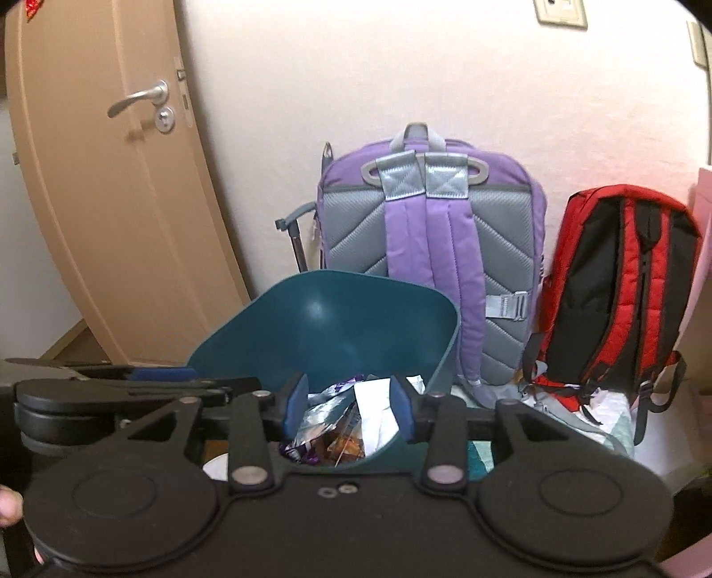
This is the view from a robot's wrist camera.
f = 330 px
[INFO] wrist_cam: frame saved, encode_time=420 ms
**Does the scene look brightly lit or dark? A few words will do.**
Fairly bright indoor light

**How do pixel (92,296) and pixel (228,272) compare, which is closer to the camera?**
pixel (228,272)

**Pixel (399,22) or pixel (174,162): which one is farther away from the camera?**
pixel (174,162)

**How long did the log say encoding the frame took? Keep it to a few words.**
420 ms

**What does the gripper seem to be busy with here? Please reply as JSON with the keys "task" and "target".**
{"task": "reaching into or dropping something into a bin", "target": "teal bin with wrappers and scraps inside"}

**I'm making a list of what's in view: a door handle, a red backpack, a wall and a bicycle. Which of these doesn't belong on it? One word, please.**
Bicycle

**Distance of the teal plastic bin at (338,320) from the lens, in centimetres?**
42.8 cm

